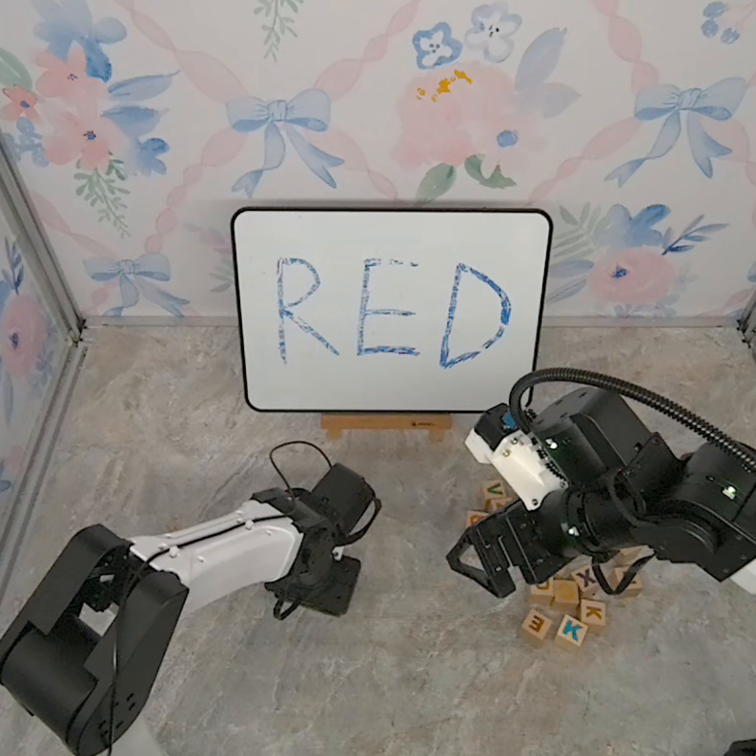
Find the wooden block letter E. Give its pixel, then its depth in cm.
(537, 624), 87.5 cm
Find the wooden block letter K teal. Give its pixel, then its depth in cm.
(569, 633), 86.7 cm
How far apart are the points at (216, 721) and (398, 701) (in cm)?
21.4
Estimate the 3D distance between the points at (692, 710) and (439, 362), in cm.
53.4
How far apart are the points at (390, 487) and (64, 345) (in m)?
0.662
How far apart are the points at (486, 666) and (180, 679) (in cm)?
37.2
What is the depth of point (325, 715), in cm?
83.3
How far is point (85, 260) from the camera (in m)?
1.174
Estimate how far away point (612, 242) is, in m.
1.154
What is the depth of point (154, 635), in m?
0.466
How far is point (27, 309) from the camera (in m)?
1.150
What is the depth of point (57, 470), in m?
1.049
